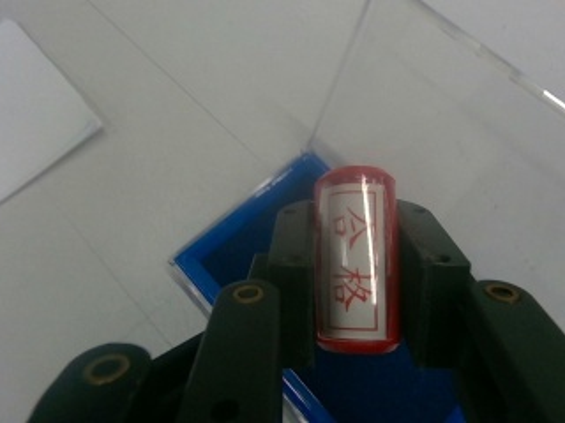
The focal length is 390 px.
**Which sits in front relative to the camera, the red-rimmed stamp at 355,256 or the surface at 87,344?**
The red-rimmed stamp at 355,256

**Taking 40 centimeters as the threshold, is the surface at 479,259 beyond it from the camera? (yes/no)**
No

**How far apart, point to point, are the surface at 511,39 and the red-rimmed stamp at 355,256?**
22.9 centimeters

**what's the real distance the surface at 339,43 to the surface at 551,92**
13.2 centimeters

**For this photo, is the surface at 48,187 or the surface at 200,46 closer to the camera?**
The surface at 48,187

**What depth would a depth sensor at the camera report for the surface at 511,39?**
23.2 centimeters

